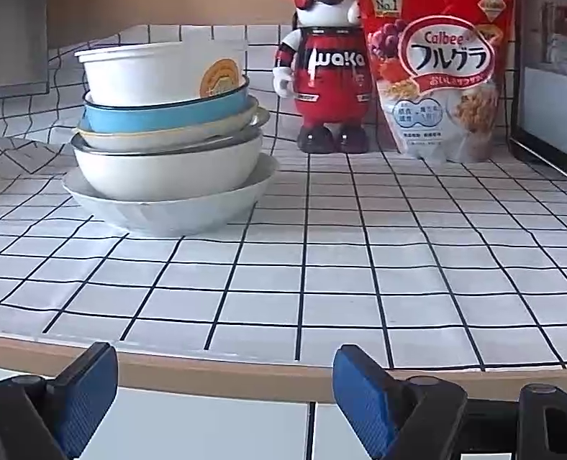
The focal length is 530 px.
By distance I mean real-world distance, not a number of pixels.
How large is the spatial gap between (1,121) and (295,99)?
1.577 ft

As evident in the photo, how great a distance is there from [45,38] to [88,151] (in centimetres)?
36.4

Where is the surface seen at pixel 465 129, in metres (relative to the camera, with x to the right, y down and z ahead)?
(0.230, -0.124, 0.638)

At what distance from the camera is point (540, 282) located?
349 millimetres

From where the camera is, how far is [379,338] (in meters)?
0.294

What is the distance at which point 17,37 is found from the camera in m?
0.662

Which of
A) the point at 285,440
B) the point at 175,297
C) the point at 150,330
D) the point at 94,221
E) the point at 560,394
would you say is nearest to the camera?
the point at 560,394

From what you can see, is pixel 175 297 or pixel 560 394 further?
pixel 175 297

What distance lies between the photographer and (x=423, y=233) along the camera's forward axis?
0.436 metres

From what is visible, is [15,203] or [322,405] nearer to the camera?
[322,405]

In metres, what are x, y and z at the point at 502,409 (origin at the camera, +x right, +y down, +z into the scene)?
(0.040, 0.032, 0.086)

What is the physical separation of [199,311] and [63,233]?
0.187 meters

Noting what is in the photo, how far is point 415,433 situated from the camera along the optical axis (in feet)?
0.249

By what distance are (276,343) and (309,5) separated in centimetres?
47.3

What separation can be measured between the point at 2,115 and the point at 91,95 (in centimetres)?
45.0

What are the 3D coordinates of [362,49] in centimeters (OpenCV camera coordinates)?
(10.2, -22.5, 64.1)

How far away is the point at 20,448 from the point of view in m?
0.064

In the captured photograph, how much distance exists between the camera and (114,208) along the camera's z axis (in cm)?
39.5

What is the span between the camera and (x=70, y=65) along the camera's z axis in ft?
2.474

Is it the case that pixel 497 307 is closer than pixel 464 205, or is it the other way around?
pixel 497 307

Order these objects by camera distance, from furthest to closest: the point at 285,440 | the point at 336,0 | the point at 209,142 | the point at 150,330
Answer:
the point at 336,0, the point at 209,142, the point at 150,330, the point at 285,440

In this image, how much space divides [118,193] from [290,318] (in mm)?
183

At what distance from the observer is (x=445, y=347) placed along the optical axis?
0.932ft
